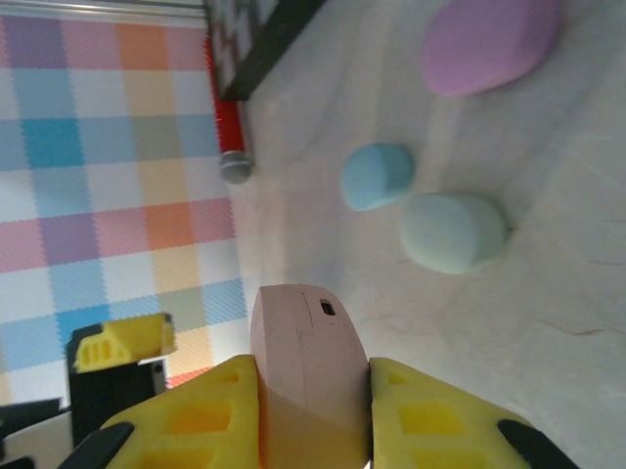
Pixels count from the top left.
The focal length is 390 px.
Find the distance between the spot at pixel column 266, row 133 and the camera. In centimetres, please.

50.0

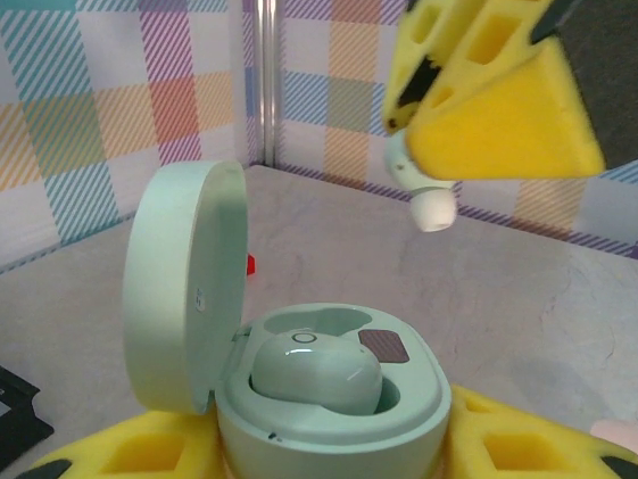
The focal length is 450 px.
Find the distance between the spot at pixel column 439, row 288 and the camera. In centimetres, please.

49.6

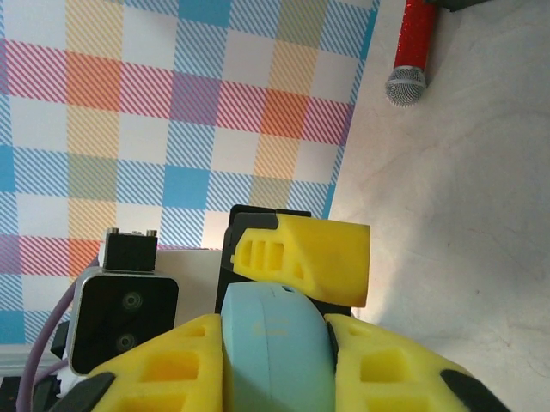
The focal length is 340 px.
Find the distance between the spot at pixel column 209, row 98 and the camera. In centimetres, please.

63.5

